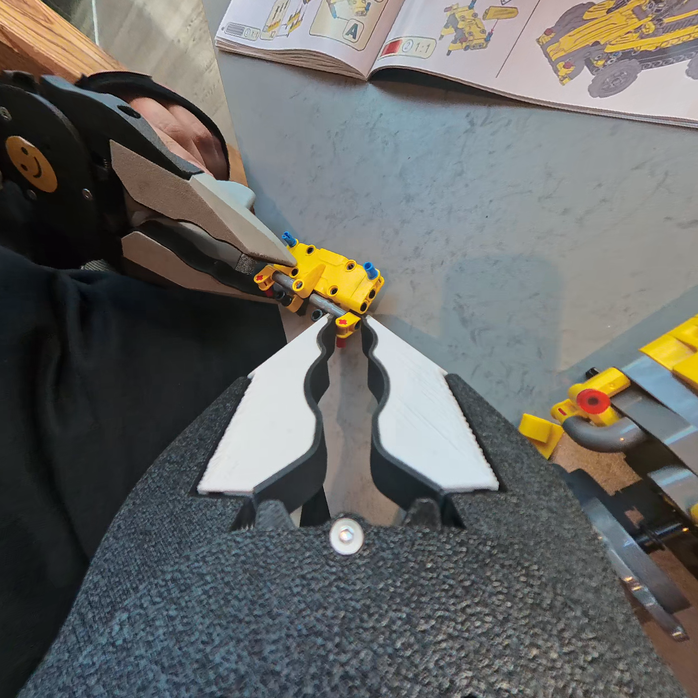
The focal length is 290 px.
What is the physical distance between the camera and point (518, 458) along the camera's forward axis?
0.230 feet

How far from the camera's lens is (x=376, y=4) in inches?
6.70

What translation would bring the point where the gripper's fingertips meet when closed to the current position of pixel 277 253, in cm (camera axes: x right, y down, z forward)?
(-4.0, -4.0, 1.3)

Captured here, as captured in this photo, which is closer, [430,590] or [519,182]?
[430,590]

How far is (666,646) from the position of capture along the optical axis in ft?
0.328

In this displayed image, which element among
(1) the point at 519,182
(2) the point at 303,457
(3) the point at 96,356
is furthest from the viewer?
(3) the point at 96,356

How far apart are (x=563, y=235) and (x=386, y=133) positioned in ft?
0.377

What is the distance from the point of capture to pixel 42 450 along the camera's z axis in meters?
0.171

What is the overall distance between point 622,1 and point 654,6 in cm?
1.2

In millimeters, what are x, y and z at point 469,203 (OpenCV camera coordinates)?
(60, -73, 146)

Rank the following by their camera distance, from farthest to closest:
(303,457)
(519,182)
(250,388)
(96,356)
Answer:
1. (96,356)
2. (519,182)
3. (250,388)
4. (303,457)

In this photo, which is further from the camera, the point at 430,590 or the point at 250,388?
the point at 250,388

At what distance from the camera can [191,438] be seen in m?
0.074

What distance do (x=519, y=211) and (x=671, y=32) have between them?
7.6 cm

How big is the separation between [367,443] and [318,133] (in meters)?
0.204

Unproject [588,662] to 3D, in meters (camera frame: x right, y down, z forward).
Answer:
(0.032, 0.042, 0.039)

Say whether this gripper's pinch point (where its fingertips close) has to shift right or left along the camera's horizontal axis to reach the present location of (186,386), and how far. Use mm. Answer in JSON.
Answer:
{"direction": "left", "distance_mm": 116}

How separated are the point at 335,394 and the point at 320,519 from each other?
0.254ft

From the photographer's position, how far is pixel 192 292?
0.269 m

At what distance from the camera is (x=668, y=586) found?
7.9cm

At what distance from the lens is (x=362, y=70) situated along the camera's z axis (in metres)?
0.179

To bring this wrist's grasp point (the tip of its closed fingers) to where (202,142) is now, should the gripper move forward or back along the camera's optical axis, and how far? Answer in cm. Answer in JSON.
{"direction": "forward", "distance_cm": 4.3}

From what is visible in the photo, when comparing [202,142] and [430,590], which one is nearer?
[430,590]

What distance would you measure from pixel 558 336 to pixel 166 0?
3.099m

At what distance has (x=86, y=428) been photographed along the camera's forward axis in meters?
0.178

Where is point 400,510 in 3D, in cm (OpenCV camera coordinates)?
(2.7, 8.3, 15.0)

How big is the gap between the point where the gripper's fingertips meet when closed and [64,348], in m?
0.195
